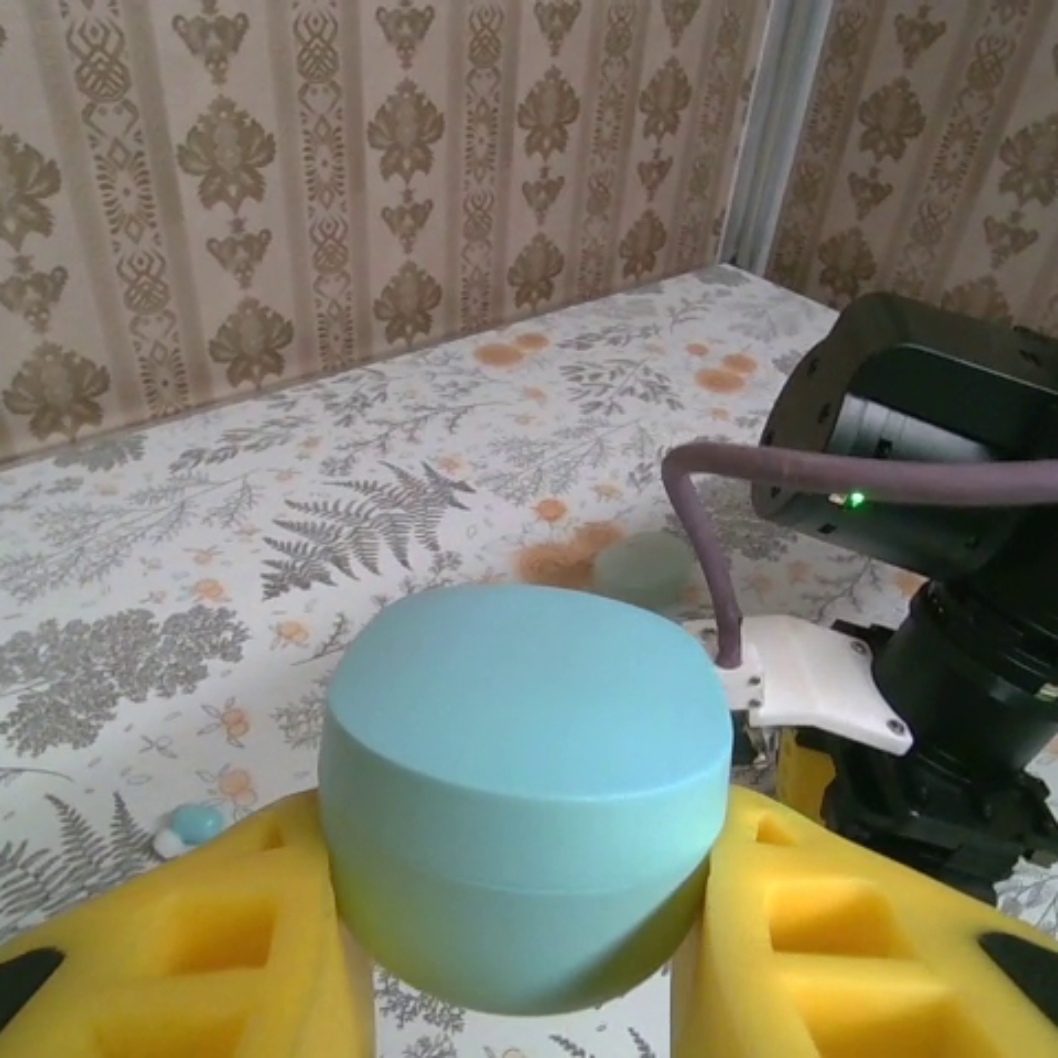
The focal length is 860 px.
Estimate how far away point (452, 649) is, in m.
0.084
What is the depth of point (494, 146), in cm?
70.1
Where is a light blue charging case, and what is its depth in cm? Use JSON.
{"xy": [530, 739], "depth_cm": 7.1}
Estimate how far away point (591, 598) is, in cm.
9.7
